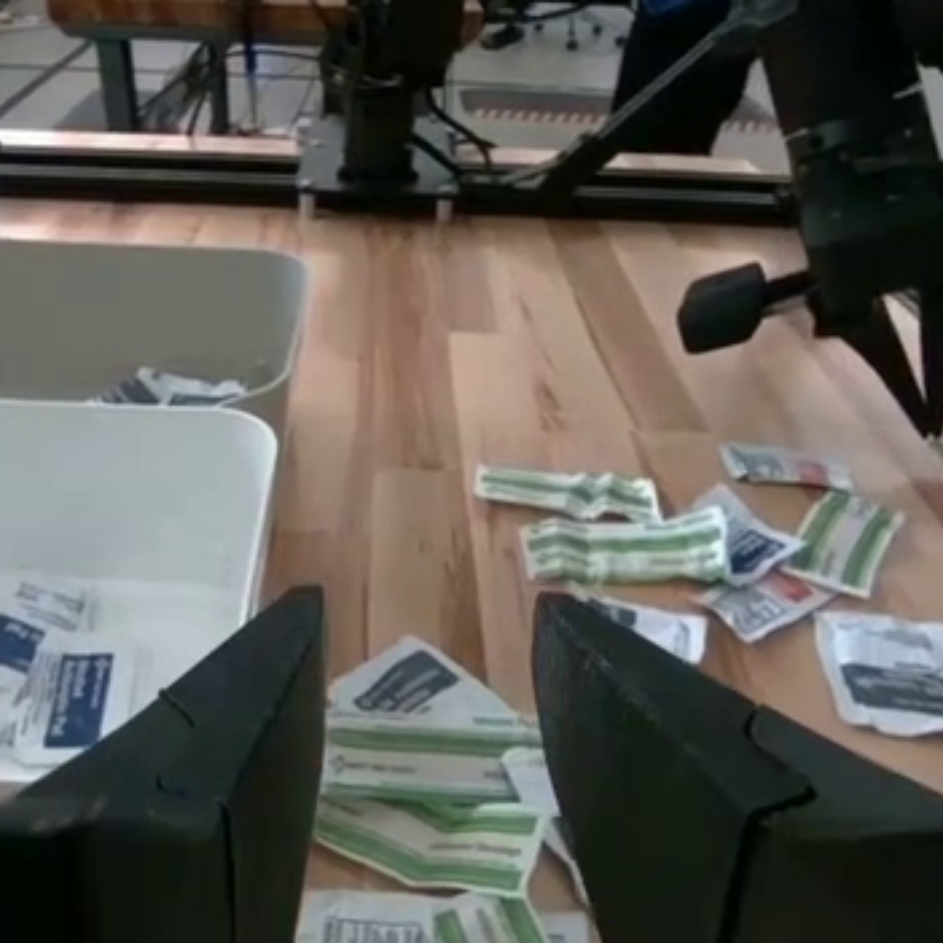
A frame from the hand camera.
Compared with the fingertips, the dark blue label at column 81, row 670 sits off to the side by 10.8 cm left.
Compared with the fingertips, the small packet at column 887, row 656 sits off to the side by 18.6 cm right.
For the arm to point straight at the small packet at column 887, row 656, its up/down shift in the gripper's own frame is 11.4 cm down.
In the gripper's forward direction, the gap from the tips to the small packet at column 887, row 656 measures 18.9 cm.
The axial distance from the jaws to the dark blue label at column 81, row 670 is 16.3 cm.
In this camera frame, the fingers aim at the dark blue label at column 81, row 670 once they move down.
